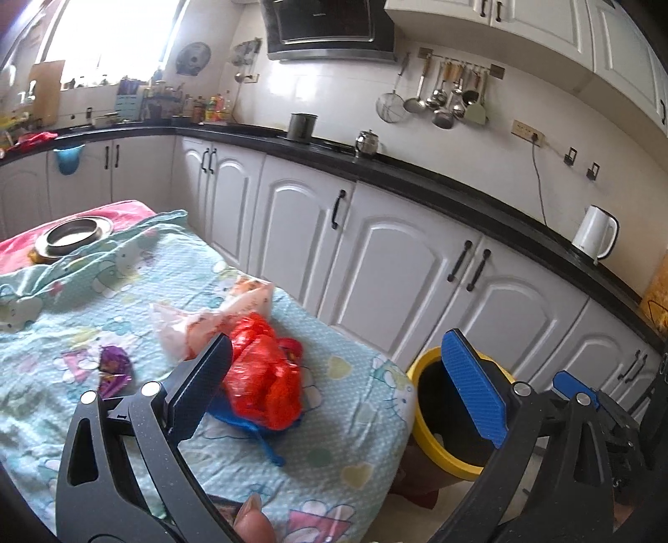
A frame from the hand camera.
**Say the depth of the spot at [244, 365]. In centimetres, please.**
Approximately 17.0 cm.

**Depth comparison between the spot at [188, 142] and the spot at [479, 412]: which is farther?**
The spot at [188, 142].

**Tell me the distance from the viewpoint to the spot at [430, 452]. In centimetres, please.**
Approximately 24.9 cm.

**How far away from the viewer does the spot at [469, 111] sit? In centimetres, please.**
Approximately 85.8 cm.

**What's the depth of the spot at [445, 325] in this frame? In centimetres, please.**
Approximately 71.4 cm.

**How far away does the spot at [230, 182] sit from the point where this was shot? In centimetres, please.**
Approximately 103.6 cm.

